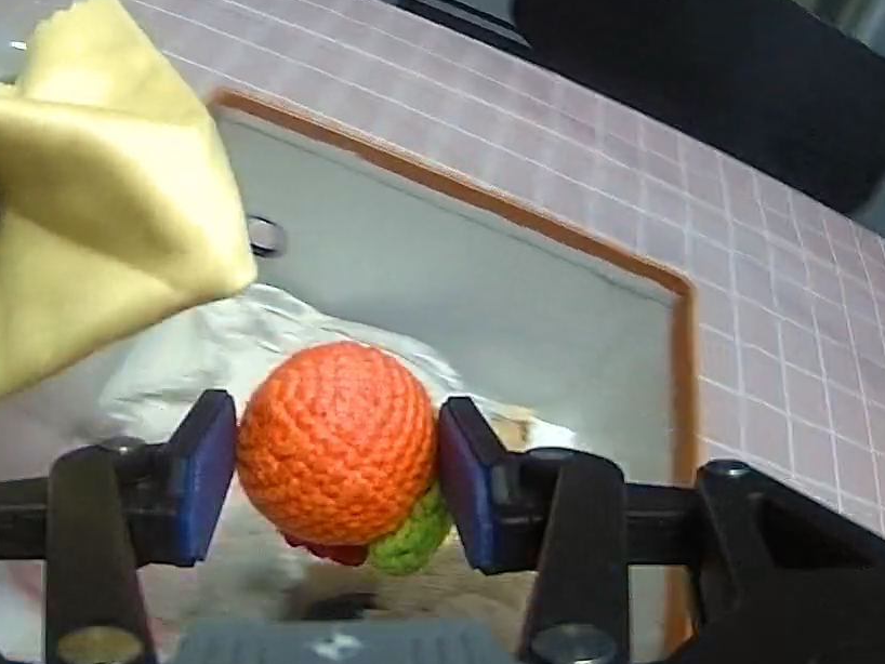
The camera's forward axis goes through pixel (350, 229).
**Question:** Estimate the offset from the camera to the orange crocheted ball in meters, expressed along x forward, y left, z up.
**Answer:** (0.149, 0.001, -0.041)

